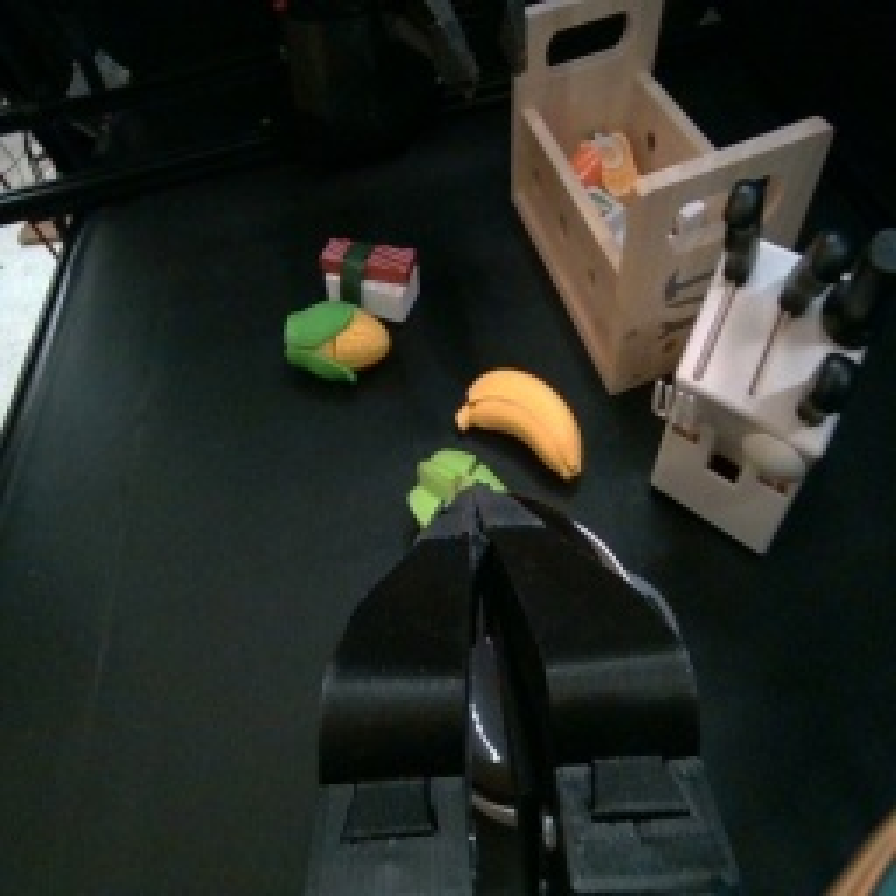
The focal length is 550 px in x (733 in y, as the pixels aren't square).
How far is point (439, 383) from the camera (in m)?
0.411
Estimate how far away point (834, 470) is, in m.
0.348
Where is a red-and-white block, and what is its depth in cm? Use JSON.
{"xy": [365, 274], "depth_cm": 43.5}
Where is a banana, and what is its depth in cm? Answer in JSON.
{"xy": [530, 421], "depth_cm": 36.2}
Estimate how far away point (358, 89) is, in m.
0.542
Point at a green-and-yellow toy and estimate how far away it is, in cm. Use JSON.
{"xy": [337, 337], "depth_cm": 39.8}
